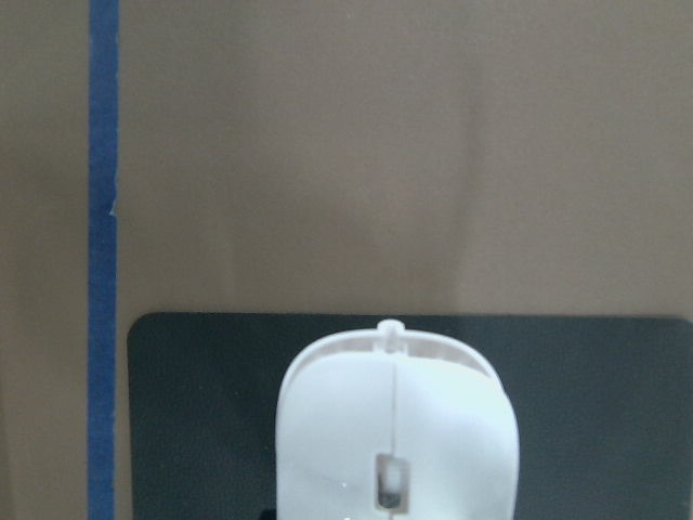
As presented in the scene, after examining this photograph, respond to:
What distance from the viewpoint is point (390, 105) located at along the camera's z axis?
17.3 cm

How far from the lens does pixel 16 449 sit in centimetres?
18.1

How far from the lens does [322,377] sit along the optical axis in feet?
0.453

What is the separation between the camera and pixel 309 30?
16.9 cm

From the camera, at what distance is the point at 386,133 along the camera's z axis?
173mm

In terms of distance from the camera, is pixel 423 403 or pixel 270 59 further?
pixel 270 59

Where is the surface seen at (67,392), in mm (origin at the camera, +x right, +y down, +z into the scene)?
(-100, 47, 180)

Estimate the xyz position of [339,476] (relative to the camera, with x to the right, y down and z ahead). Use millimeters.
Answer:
(-2, 59, 138)

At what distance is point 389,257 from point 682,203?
0.349 ft

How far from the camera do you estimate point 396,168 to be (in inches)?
6.88

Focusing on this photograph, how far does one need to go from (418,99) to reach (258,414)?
125 mm

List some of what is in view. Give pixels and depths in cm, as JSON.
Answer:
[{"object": "mouse", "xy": [395, 433], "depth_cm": 13.5}]

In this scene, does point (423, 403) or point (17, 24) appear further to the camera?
point (17, 24)

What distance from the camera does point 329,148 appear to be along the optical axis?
0.569 feet

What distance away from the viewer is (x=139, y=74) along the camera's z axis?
169 millimetres

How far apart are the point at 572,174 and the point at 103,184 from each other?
0.163 m

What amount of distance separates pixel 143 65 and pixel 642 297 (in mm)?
193

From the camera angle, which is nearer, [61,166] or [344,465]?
[344,465]
